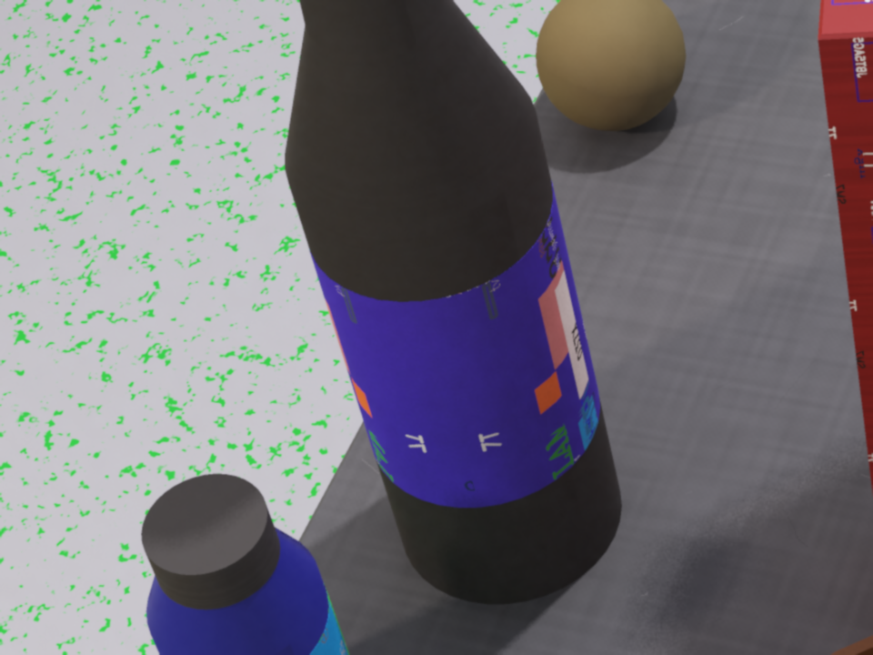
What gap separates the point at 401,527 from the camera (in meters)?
0.719

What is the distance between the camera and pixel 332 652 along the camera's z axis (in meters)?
0.660

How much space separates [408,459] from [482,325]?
2.15 inches

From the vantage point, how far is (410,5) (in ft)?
1.955

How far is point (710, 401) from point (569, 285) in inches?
3.90

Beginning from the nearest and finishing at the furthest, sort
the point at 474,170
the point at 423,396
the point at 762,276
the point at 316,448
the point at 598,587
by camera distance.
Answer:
the point at 474,170, the point at 423,396, the point at 598,587, the point at 762,276, the point at 316,448

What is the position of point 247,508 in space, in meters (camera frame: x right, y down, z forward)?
(-0.044, 0.042, 0.636)

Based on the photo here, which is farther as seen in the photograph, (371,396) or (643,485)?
(643,485)

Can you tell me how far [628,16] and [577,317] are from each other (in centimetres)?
15.5

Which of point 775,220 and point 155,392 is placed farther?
point 155,392

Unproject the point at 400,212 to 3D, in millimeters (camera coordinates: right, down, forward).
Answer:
(-8, -26, 617)

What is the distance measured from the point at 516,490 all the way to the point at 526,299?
61 millimetres

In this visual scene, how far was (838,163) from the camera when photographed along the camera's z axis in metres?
0.562

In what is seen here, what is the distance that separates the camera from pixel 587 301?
0.787 metres

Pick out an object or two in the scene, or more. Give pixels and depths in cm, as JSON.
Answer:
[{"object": "bottle", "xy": [232, 577], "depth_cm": 62.8}]

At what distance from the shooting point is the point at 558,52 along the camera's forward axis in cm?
80.8

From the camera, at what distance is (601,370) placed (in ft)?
2.518

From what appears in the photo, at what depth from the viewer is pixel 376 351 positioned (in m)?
0.655
